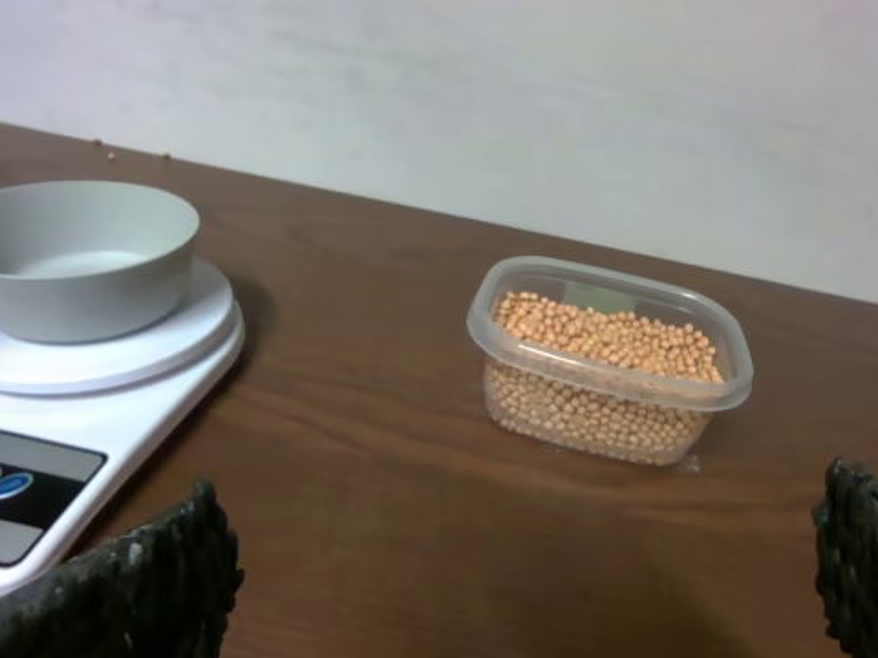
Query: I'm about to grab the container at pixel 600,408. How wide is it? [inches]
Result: 5.8 inches, roughly.
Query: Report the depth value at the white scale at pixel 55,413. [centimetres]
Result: About 27.7 centimetres.
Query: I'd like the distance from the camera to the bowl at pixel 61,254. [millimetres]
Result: It's roughly 351 millimetres from the lens.
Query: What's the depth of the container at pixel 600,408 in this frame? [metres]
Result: 0.316 metres.
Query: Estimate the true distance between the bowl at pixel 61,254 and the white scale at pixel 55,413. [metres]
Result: approx 0.124 metres
